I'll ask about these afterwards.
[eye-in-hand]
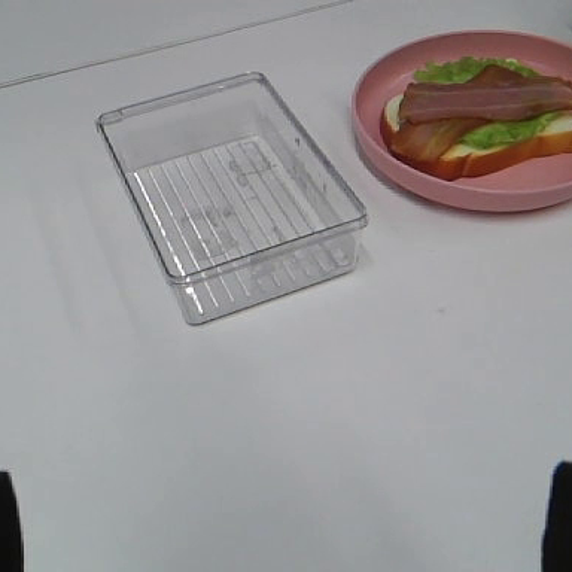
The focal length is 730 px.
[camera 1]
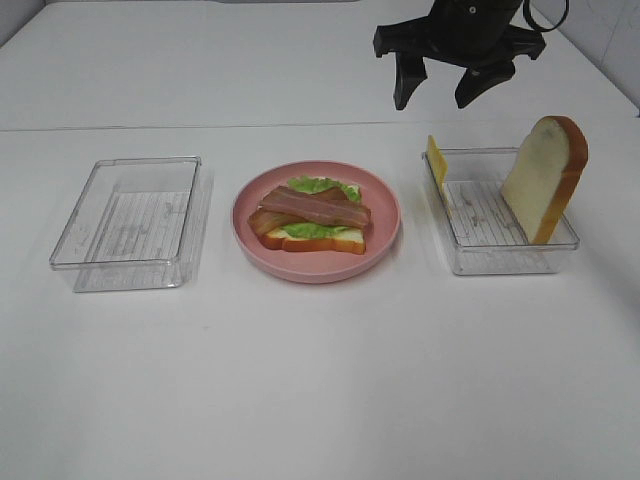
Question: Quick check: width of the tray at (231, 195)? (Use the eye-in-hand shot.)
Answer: 136 millimeters

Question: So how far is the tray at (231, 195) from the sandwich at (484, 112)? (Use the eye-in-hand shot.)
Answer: 198 millimeters

